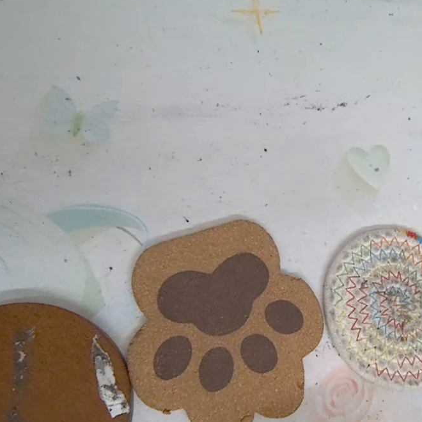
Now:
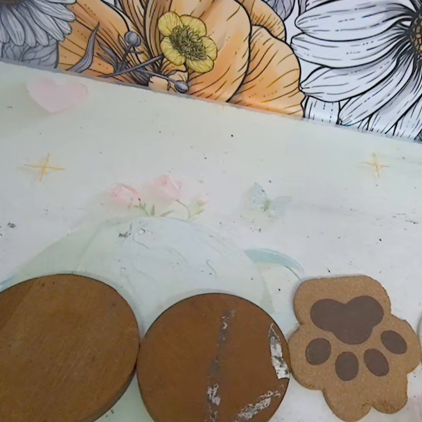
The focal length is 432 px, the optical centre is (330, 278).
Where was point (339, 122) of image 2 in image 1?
out of view
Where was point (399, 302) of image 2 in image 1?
[295, 249]
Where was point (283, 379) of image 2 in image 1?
[120, 416]
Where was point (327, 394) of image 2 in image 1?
[191, 416]
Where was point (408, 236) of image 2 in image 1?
[309, 135]
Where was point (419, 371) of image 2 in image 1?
[323, 346]
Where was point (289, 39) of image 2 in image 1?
out of view
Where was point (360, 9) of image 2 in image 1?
out of view
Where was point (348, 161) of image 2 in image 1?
[209, 13]
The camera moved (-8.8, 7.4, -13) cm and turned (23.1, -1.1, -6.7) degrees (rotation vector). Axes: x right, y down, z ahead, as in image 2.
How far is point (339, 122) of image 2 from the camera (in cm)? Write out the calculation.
Same point in image 1: out of view, so can't triangulate
Estimated depth: about 54.9 cm
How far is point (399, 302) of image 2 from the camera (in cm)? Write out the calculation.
Same point in image 1: (295, 249)
Lens distortion: small
With the camera's turn undone = (295, 249) rotated by (-23.1, 1.1, 6.7) degrees = (295, 425)
Disparity in y = 425 - 302 = 123 px
Pixels from centre = 425 - 278 = 147 px
Depth = (focal length * move down - pixels from centre * move ahead) / disparity = (432 * 7.4 - 147 * (-13)) / 123 = (3196.8 - (-1911)) / 123 = 5107.8 / 123 = 41.5 cm
